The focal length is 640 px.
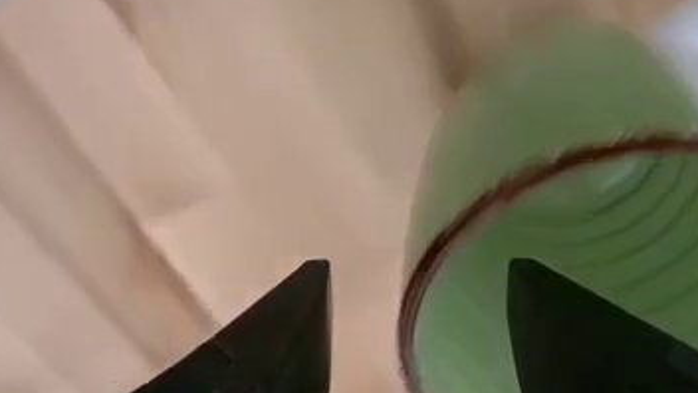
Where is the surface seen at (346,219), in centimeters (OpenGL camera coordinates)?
(-0.1, -0.8, -23.0)

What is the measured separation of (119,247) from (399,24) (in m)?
0.138

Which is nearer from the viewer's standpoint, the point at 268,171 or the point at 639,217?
the point at 639,217

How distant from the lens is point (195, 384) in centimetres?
6.5

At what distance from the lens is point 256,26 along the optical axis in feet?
0.643

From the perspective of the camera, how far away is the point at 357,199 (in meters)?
0.224

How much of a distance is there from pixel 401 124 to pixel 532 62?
5.4 centimetres

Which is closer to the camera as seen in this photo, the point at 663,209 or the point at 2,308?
the point at 663,209

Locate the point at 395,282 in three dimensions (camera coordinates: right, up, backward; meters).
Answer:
(0.018, -0.032, -0.242)

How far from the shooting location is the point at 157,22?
19.9 centimetres

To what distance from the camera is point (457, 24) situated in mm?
187

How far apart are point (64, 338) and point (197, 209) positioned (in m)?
0.098

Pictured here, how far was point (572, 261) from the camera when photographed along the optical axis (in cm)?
16.4

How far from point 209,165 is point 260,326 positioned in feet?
0.501

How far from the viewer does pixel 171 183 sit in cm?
23.0

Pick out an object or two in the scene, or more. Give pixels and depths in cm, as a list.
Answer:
- green mug (669, 249): 15.1 cm

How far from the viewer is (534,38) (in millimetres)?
186

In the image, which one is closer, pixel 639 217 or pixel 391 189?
pixel 639 217
